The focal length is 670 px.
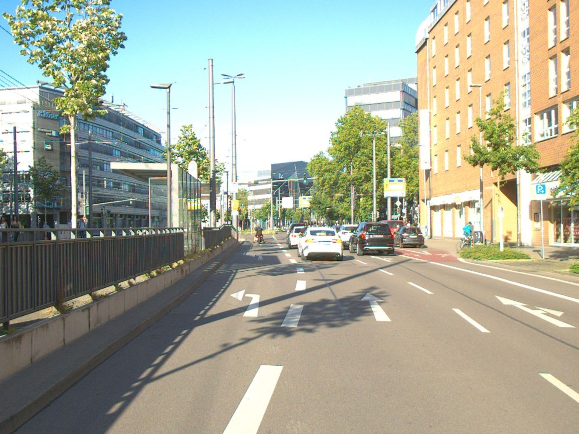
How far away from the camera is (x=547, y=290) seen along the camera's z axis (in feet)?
56.8

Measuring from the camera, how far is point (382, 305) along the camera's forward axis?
13447 mm

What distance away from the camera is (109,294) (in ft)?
32.4

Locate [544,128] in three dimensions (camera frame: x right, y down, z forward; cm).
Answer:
(1555, -518, 4183)

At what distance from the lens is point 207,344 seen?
8.72 meters

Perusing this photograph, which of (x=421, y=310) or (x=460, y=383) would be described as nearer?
(x=460, y=383)

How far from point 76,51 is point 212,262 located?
14318 mm

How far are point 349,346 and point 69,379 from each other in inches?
153

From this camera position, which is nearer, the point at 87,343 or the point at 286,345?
the point at 87,343

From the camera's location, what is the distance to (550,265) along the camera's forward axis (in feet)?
87.1

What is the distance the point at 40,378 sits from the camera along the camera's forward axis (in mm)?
6135

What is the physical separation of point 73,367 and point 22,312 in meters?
0.75

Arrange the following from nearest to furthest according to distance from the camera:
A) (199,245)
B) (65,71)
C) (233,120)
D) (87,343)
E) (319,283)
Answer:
(87,343) < (65,71) < (319,283) < (199,245) < (233,120)

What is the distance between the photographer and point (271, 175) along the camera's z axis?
6626 centimetres

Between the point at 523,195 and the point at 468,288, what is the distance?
30.1 m

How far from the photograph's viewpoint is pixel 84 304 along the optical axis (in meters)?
8.85

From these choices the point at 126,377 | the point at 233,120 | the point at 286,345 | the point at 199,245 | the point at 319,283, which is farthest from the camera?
the point at 233,120

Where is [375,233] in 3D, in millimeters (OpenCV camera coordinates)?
(4517, 851, 35463)

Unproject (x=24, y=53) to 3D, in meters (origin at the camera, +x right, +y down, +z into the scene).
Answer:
(-4.71, -2.76, 11.81)

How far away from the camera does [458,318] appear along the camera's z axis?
38.3 ft

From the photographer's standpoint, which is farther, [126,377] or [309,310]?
[309,310]

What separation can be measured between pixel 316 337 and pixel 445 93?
57087 millimetres

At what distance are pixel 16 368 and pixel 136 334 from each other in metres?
2.92
